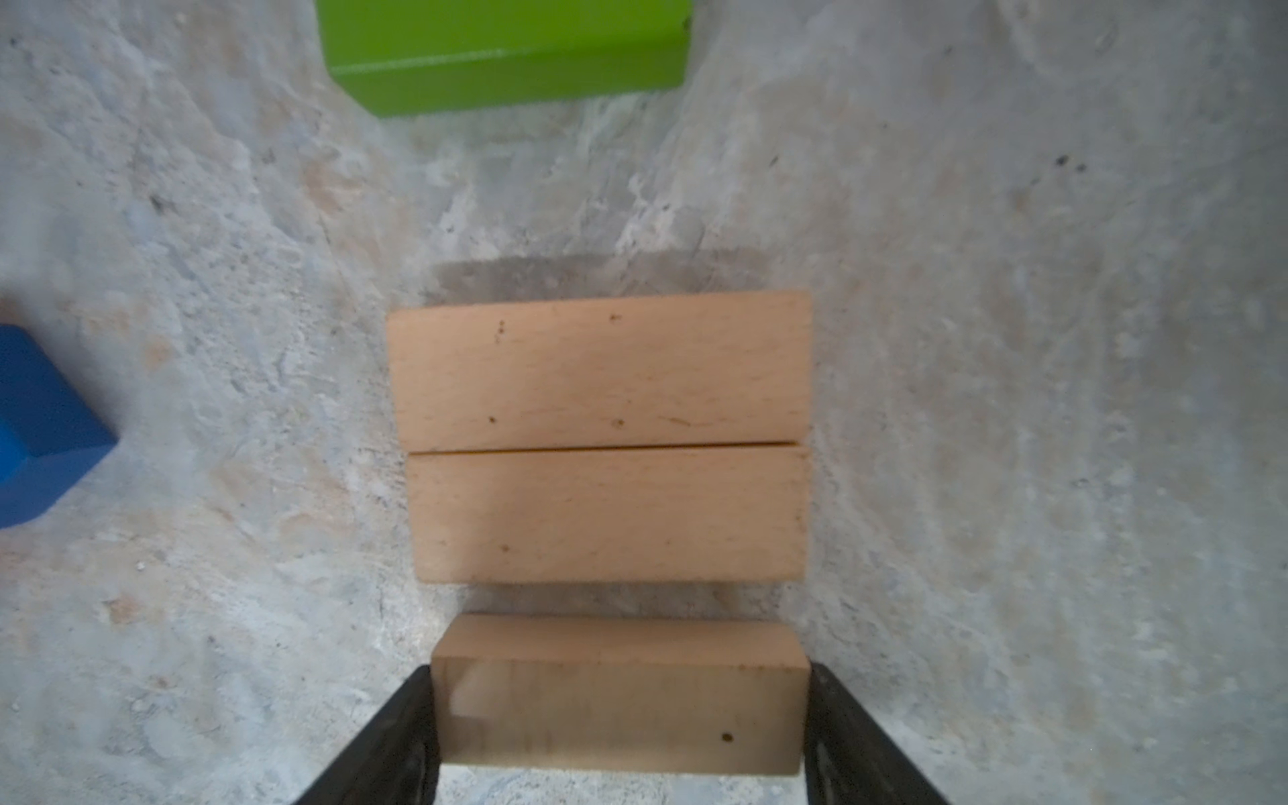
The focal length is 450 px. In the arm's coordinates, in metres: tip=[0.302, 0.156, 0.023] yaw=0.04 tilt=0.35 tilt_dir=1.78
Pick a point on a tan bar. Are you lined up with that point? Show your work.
Tan bar: pixel (622, 689)
Going straight down, the gripper lands at: (615, 693)
Gap right in the picture: about 0.001 m
Gap up in the picture: about 0.004 m
Picture right, in the arm's axes = (cos(yaw), sin(yaw)) = (cos(0.04), sin(0.04)) = (0.999, 0.040)
Picture up, in the arm's axes = (-sin(yaw), cos(yaw)) = (-0.040, 0.999)
Move = gap right * picture right + gap up * picture up = 0.001 * (0.999, 0.040) + 0.004 * (-0.040, 0.999) = (0.001, 0.004) m
Goal = tip + move = (0.302, 0.156) + (0.001, 0.004) = (0.303, 0.160) m
Length of the move = sqrt(0.001^2 + 0.004^2) = 0.004 m
Lined up (within 0.02 m)? 0.004 < 0.02, so yes
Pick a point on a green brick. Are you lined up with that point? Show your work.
Green brick: pixel (501, 55)
Going straight down, the gripper lands at: (615, 693)
Gap right in the picture: about -0.018 m
Gap up in the picture: about 0.109 m
Picture right, in the arm's axes = (cos(yaw), sin(yaw)) = (cos(0.04), sin(0.04)) = (0.999, 0.040)
Picture up, in the arm's axes = (-sin(yaw), cos(yaw)) = (-0.040, 0.999)
Move = gap right * picture right + gap up * picture up = -0.018 * (0.999, 0.040) + 0.109 * (-0.040, 0.999) = (-0.022, 0.108) m
Goal = tip + move = (0.302, 0.156) + (-0.022, 0.108) = (0.280, 0.264) m
Length of the move = sqrt((-0.022)^2 + 0.108^2) = 0.110 m
Lined up (within 0.02 m)? 0.110 >= 0.02, so no
